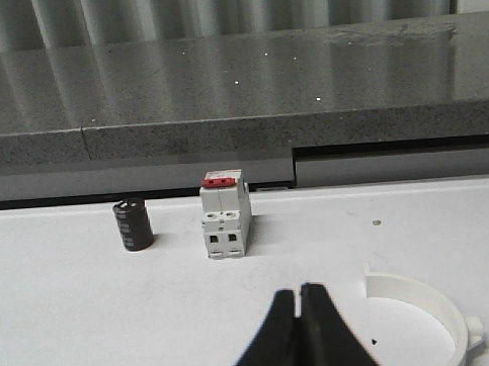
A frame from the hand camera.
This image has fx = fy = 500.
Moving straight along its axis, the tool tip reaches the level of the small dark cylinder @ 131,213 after 34.3 cm.
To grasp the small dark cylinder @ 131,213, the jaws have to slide left.
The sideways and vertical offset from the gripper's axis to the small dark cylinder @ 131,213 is 16.4 cm left and 12.0 cm down.
